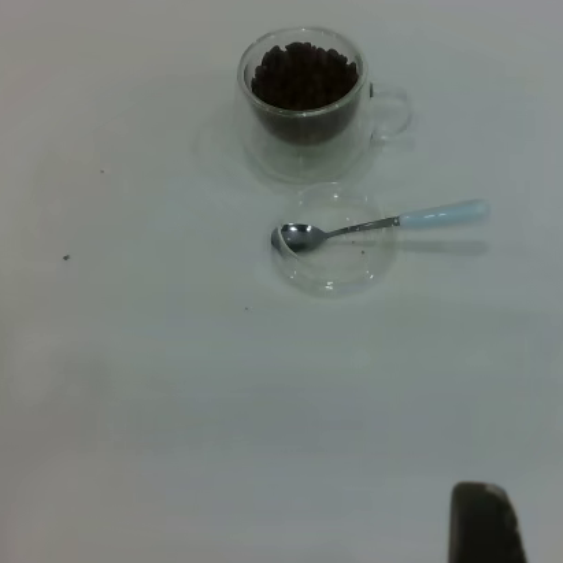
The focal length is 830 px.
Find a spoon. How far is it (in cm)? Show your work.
Location: (303, 237)
Opposite edges: (271, 241), (487, 213)
Apparent span = √((487 - 271)² + (241 - 213)²) = 218 px
Physical span ≈ 15.1 cm
Depth = focal length · physical span / apparent span = 830 · 15.1 / 218 = 57.5 cm
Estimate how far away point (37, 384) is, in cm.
52.3
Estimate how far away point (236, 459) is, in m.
0.494
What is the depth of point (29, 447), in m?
0.501
